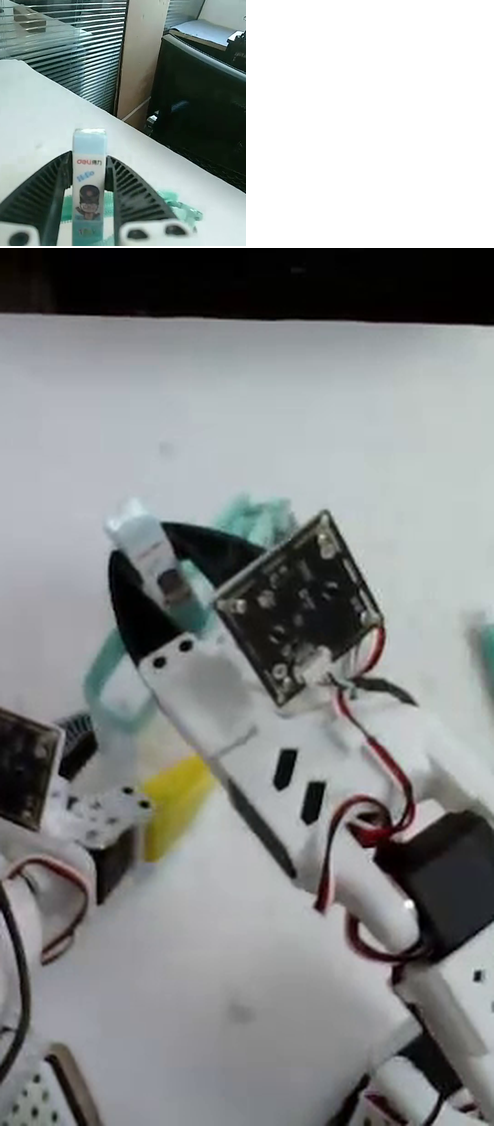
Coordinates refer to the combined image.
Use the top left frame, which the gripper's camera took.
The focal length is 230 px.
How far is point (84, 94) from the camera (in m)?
1.218
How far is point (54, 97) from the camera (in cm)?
58.0
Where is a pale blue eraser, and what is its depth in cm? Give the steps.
Location: (89, 179)
Edges: (72, 187), (104, 187)
Apparent size = 104 - 72 = 32 px
Actual size ≈ 1.8 cm
Distance = focal length × actual size / apparent size = 230 × 1.8 / 32 = 12.9 cm
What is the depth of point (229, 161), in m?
0.549
